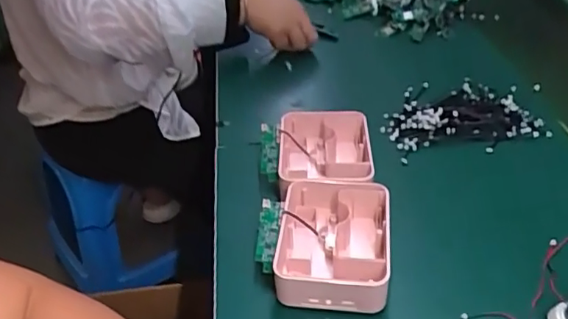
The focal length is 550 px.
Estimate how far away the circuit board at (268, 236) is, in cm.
52.3
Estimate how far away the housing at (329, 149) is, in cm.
62.9
